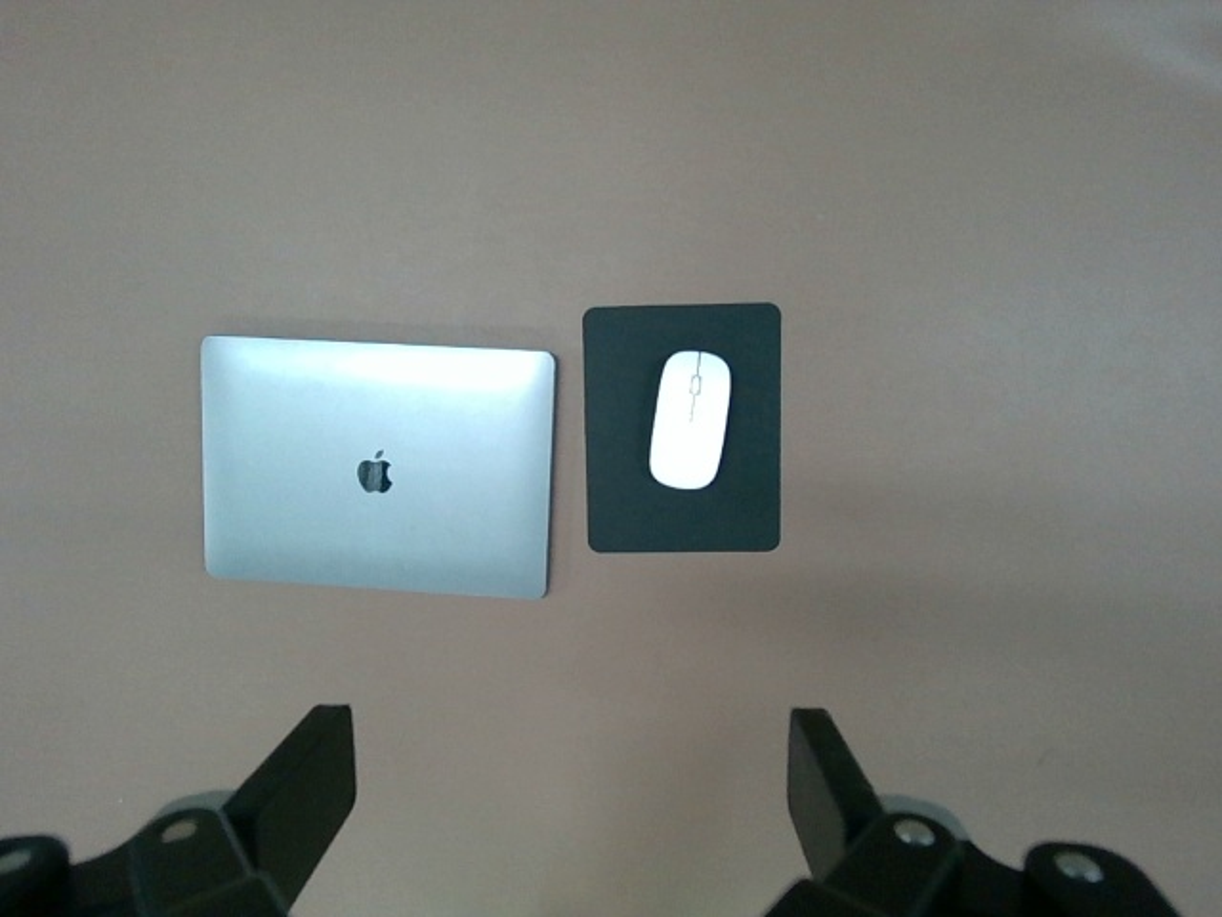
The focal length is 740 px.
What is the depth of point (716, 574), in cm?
63.7
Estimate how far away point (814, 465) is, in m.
0.623
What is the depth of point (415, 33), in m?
0.598
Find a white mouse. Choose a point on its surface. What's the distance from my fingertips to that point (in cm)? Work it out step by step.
Where the fingertips would meet: pixel (570, 746), depth ≈ 16.4 cm
White mouse: pixel (694, 390), depth ≈ 59.7 cm
Ahead = object depth - fingertip depth = 59.7 - 16.4 = 43.3 cm
Right of the fingertips ≈ 7.2 cm
Down from the fingertips ≈ -12.3 cm
Total distance = √(ahead² + right² + down²) = √(43.3² + 7.2² + (-12.3)²) = 45.6 cm
